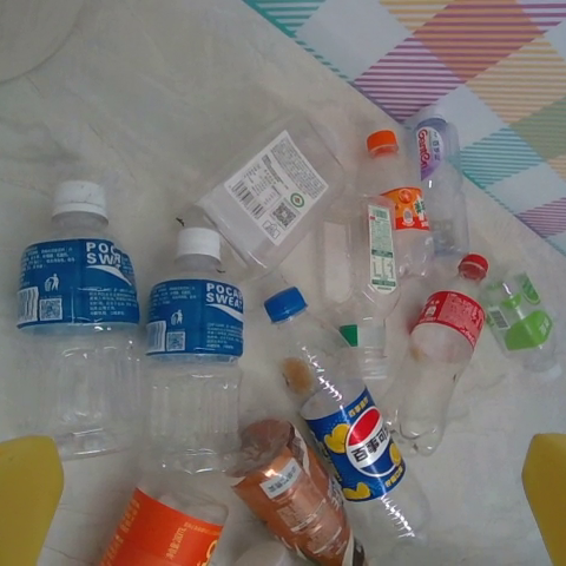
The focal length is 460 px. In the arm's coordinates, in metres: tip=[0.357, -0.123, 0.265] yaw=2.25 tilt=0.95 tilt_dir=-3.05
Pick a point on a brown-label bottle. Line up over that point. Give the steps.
Brown-label bottle: at (289, 491)
Where the gripper would land: (43, 437)
Error right in the picture ≈ 0.139 m
Error up in the picture ≈ -0.035 m
Picture right, in the arm's axes = (cos(yaw), sin(yaw)) = (cos(2.25), sin(2.25)) = (-0.628, 0.778)
Picture up, in the arm's axes = (-sin(yaw), cos(yaw)) = (-0.778, -0.628)
Move = error right × picture right + error up × picture up = 0.139 × (-0.628, 0.778) + (-0.035) × (-0.778, -0.628) = (-0.060, 0.130) m
Goal = tip + move = (0.357, -0.123) + (-0.060, 0.130) = (0.297, 0.007) m
Distance to move = √((-0.060)² + 0.130²) = 0.143 m
Lined up before the move (within 0.02 m)? 0.143 ≥ 0.02, so no
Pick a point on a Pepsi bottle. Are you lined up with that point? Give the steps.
Pepsi bottle: at (348, 430)
Where the gripper would land: (43, 437)
Error right in the picture ≈ 0.198 m
Error up in the picture ≈ 0.001 m
Picture right, in the arm's axes = (cos(yaw), sin(yaw)) = (cos(2.25), sin(2.25)) = (-0.628, 0.778)
Picture up, in the arm's axes = (-sin(yaw), cos(yaw)) = (-0.778, -0.628)
Move = error right × picture right + error up × picture up = 0.198 × (-0.628, 0.778) + 0.001 × (-0.778, -0.628) = (-0.125, 0.153) m
Goal = tip + move = (0.357, -0.123) + (-0.125, 0.153) = (0.232, 0.030) m
Distance to move = √((-0.125)² + 0.153²) = 0.198 m
Lined up (within 0.02 m)? 0.198 ≥ 0.02, so no
